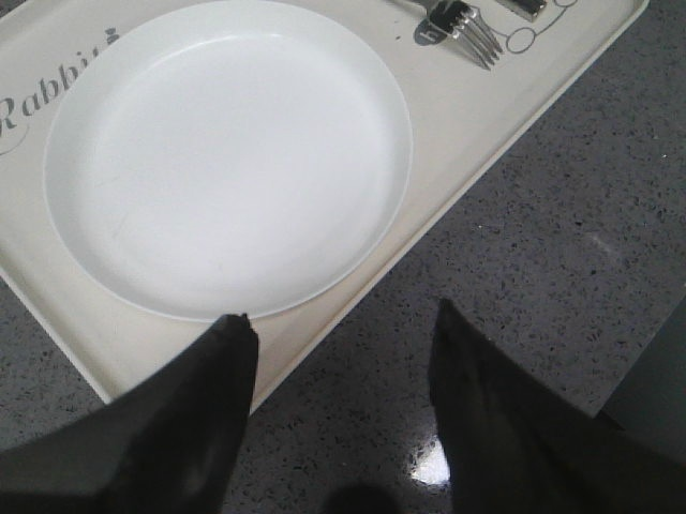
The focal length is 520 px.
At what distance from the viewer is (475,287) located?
257 millimetres

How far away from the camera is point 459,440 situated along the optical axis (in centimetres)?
10.2

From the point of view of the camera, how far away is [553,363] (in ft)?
0.796

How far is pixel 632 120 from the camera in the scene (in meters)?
0.291

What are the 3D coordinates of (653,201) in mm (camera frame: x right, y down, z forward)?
(159, -16, 272)

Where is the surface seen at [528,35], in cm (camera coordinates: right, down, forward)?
(10.9, -11.6, 31.2)

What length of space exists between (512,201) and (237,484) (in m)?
0.188

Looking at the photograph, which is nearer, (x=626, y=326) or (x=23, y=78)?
(x=626, y=326)

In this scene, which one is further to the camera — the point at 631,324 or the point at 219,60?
the point at 219,60

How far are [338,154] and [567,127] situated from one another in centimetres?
12.7

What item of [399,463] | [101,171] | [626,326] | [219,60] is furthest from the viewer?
[219,60]

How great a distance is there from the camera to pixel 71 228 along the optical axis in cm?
25.3

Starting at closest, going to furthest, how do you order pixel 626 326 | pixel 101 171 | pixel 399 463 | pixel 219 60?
1. pixel 399 463
2. pixel 626 326
3. pixel 101 171
4. pixel 219 60

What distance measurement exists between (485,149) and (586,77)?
7.8cm

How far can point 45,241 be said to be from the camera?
0.267m

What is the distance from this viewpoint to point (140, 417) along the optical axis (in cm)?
7.6

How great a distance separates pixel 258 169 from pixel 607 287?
0.184 meters

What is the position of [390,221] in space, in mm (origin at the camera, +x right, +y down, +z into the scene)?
(22, -6, 249)

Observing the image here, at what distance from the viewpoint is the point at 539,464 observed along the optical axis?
0.240 feet

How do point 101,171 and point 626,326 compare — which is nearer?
point 626,326

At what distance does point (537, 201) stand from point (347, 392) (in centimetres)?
13.7

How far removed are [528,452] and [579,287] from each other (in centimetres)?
20.0

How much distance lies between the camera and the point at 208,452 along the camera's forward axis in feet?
0.304
